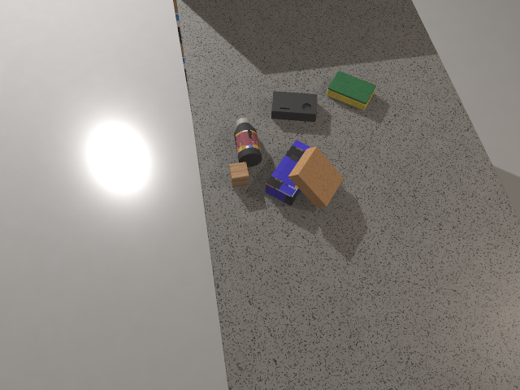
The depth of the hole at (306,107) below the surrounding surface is 0.4 cm.
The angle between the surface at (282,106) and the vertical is 89 degrees.
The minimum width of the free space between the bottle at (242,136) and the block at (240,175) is 0.8 cm.
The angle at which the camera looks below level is 60 degrees.
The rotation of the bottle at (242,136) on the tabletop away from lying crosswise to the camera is 80 degrees.
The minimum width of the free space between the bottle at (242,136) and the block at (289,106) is 5.5 cm.
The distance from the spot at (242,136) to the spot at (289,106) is 14.5 cm.
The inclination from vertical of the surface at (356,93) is 90 degrees.
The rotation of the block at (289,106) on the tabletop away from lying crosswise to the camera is 5 degrees.
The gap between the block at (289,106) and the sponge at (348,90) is 3.3 cm.
